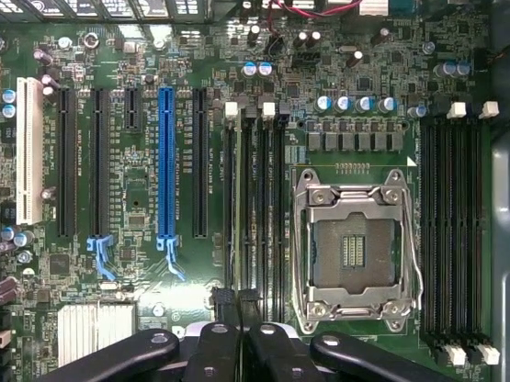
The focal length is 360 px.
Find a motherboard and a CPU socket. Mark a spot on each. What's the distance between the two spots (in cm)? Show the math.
Motherboard: pixel (299, 165), depth: about 22.7 cm
CPU socket: pixel (352, 249), depth: about 22.5 cm
Offset in the image plane: about 6.2 cm
Depth offset = 22.7 - 22.5 = 0.2 cm
Distance = sqrt(offset in the image plane^2 + depth offset^2) = sqrt(6.2^2 + 0.2^2) = 6.2 cm
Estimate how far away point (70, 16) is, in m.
0.218
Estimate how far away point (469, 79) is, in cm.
23.1
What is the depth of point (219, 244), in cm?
22.6
